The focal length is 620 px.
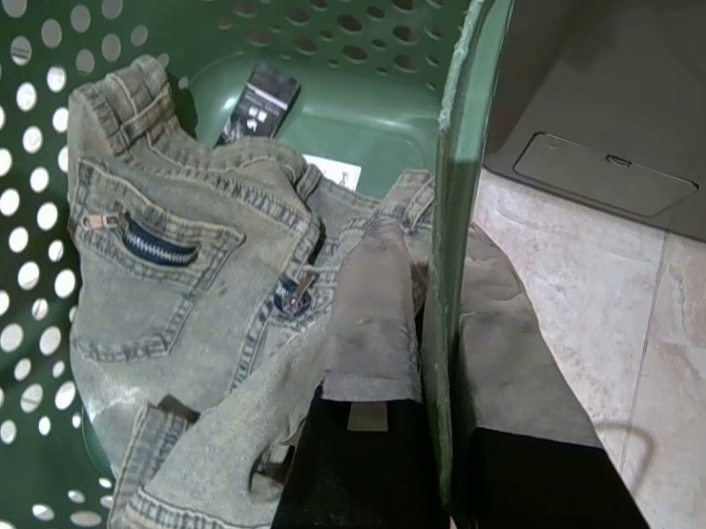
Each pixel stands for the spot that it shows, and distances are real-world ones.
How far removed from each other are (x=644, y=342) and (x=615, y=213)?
0.509ft

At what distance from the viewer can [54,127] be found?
0.33 m

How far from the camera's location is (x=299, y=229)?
1.178ft

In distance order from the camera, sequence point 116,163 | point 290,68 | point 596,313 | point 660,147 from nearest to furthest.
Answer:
1. point 116,163
2. point 290,68
3. point 660,147
4. point 596,313

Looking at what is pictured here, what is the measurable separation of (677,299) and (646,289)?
0.127 ft

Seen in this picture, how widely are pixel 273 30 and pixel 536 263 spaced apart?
44.5 cm

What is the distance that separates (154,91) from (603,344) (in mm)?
563

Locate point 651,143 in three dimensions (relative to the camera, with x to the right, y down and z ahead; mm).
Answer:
(273, -111, 551)

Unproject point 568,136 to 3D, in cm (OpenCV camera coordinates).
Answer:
(20.9, -12.5, 59.0)

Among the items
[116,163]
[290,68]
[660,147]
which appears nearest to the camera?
[116,163]

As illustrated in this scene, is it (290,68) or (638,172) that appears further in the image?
(638,172)

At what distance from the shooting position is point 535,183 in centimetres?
70.6

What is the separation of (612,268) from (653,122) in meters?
0.25

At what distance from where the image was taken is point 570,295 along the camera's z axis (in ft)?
2.35

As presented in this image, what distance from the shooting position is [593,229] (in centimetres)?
73.2

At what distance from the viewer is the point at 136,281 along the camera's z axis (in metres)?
0.36

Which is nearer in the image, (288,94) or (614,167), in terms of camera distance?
(288,94)

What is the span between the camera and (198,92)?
0.43 meters

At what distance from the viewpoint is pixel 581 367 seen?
697 mm

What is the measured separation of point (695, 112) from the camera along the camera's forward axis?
488 mm

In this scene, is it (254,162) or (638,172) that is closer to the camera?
(254,162)

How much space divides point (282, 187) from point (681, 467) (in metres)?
0.58

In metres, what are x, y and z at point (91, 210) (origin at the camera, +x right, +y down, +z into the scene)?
(-0.147, -0.031, 0.345)
